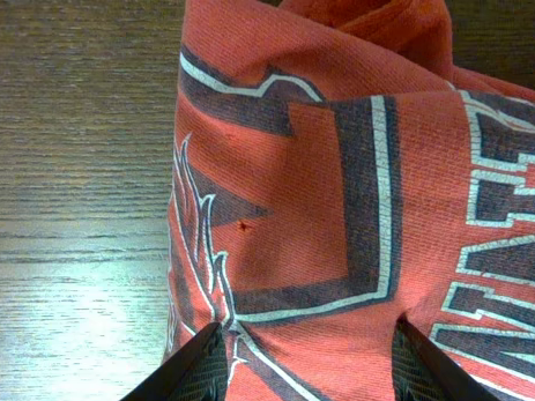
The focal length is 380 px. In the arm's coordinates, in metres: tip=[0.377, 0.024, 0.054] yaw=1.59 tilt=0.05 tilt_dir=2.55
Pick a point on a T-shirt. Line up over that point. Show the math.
T-shirt: at (399, 186)
Going straight down, the gripper lands at: (307, 332)
Error right in the picture ≈ 0.021 m
Error up in the picture ≈ 0.040 m
Picture right, in the arm's axes = (cos(yaw), sin(yaw)) = (cos(1.59), sin(1.59)) = (-0.019, 1.000)
Picture up, in the arm's axes = (-sin(yaw), cos(yaw)) = (-1.000, -0.019)
Move = error right · picture right + error up · picture up = 0.021 · (-0.019, 1.000) + 0.040 · (-1.000, -0.019) = (-0.040, 0.020) m
Goal = tip + move = (0.377, 0.024) + (-0.040, 0.020) = (0.337, 0.044) m
Length of the move = √((-0.040)² + 0.020²) = 0.045 m
Already lined up (within 0.02 m)? 0.045 ≥ 0.02, so no
